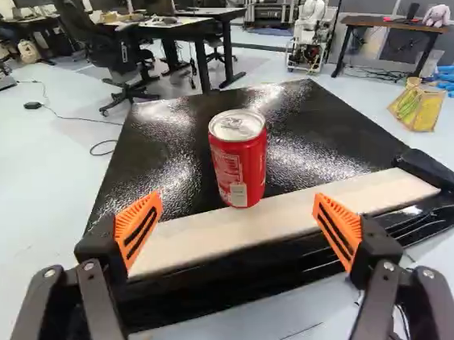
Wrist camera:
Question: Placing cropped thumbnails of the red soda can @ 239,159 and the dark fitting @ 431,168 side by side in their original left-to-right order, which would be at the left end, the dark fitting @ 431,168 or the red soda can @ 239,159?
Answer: the red soda can

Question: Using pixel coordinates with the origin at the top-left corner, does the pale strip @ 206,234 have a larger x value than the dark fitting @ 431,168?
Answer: no

